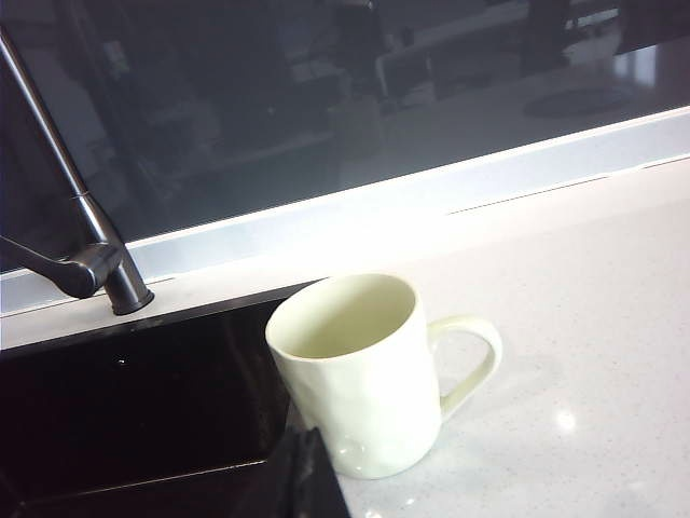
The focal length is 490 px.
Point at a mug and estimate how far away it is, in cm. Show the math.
Pixel: (350, 340)
Endpoints: (333, 277), (437, 432)
Size in the image = √((437 - 333)² + (432 - 277)²) = 187 px
Physical size ≈ 10.9 cm
Distance from the camera = focal length × physical size / size in the image = 490 × 10.9 / 187 = 28.6 cm
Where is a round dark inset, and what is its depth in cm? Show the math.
Pixel: (580, 101)
Endpoints: (524, 108), (631, 96)
Size in the image = √((631 - 524)² + (108 - 96)²) = 108 px
Physical size ≈ 12.2 cm
Distance from the camera = focal length × physical size / size in the image = 490 × 12.2 / 108 = 55.4 cm
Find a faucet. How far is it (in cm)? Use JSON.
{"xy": [104, 263], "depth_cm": 52.5}
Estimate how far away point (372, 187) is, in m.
0.588
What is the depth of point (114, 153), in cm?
58.3
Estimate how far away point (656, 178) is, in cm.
54.7
